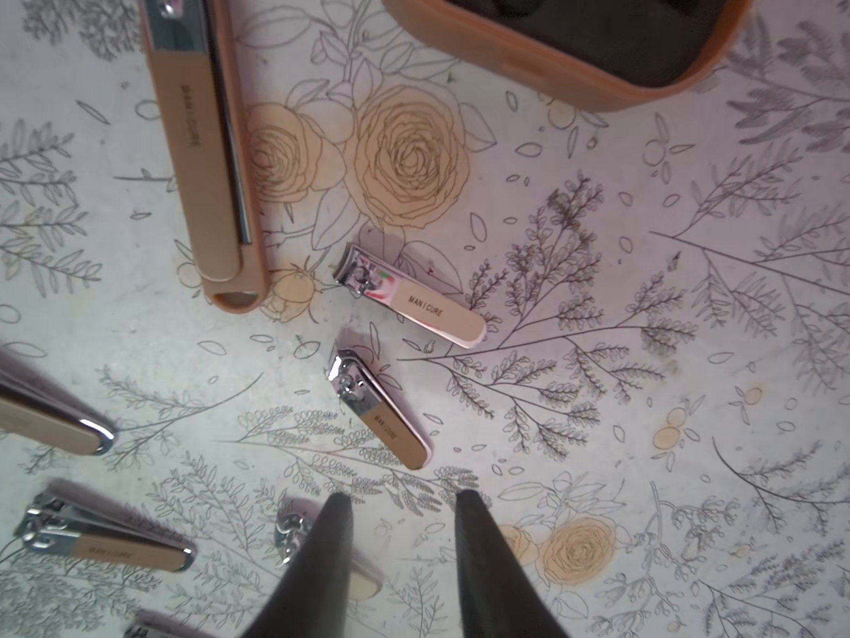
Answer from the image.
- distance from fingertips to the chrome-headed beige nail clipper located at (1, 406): 5.0 inches
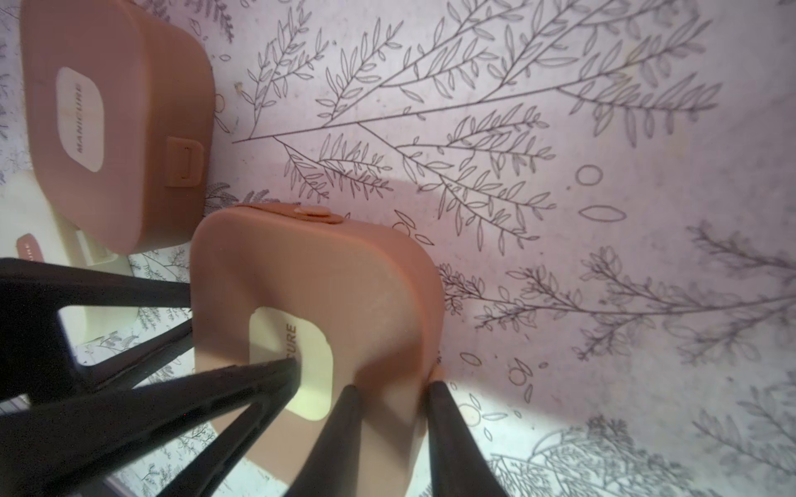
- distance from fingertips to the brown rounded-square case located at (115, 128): 6.3 inches
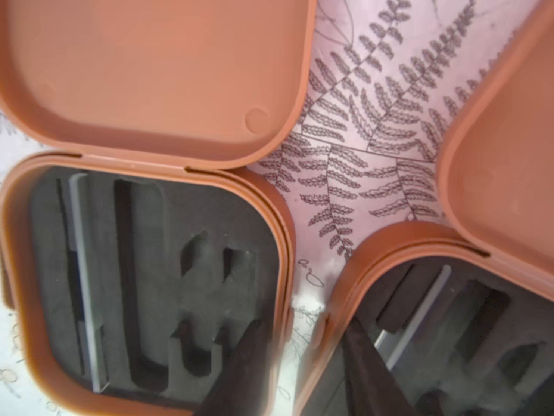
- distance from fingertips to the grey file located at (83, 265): 3.4 inches
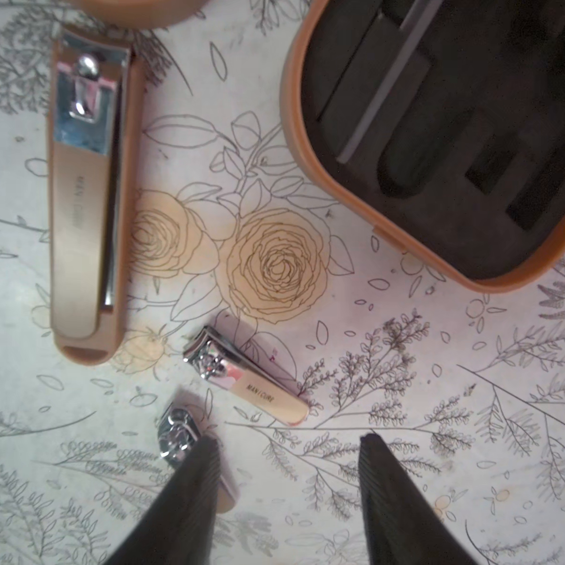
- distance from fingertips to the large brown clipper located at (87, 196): 3.5 inches
